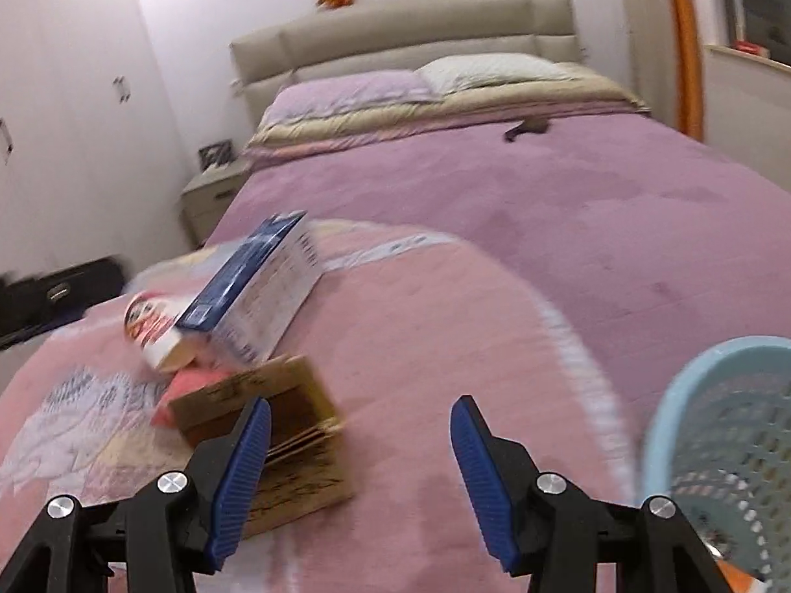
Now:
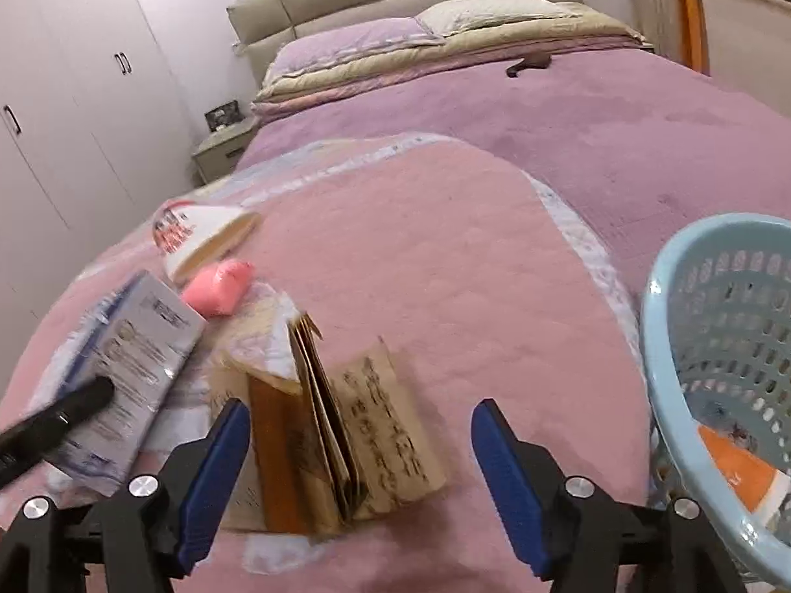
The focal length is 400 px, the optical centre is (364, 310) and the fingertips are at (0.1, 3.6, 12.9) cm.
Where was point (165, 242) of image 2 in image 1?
[140, 332]
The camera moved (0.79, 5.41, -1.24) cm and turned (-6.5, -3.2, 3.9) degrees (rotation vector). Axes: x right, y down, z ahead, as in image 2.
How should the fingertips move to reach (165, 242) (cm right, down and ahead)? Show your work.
Same point in image 1: (140, 332)
Lens distortion: too large to triangulate
Depth ≈ 29.5 cm
Right of the camera ≈ -16.3 cm
Down from the camera ≈ -5.6 cm
Offset = (right, down, depth) - fingertips = (-16.3, -5.6, 29.5) - (0.1, 3.6, 12.9) = (-16.4, -9.2, 16.6) cm
Would closing now pinch that exact spot? no
